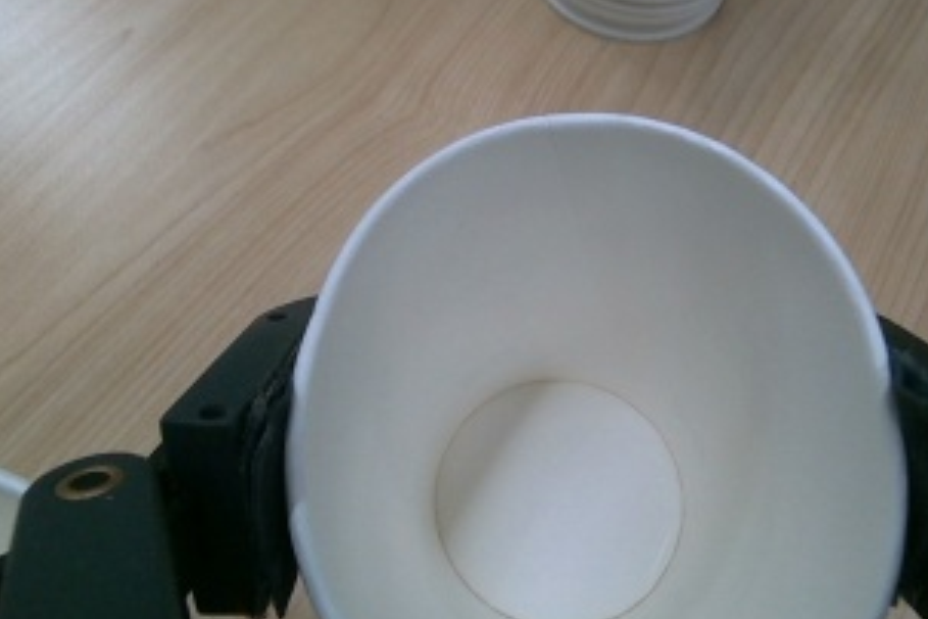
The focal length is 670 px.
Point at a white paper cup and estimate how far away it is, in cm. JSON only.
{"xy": [598, 507], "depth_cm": 13.0}
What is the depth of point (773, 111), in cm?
22.5
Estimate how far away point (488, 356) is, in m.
0.128
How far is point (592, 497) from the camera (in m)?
0.131
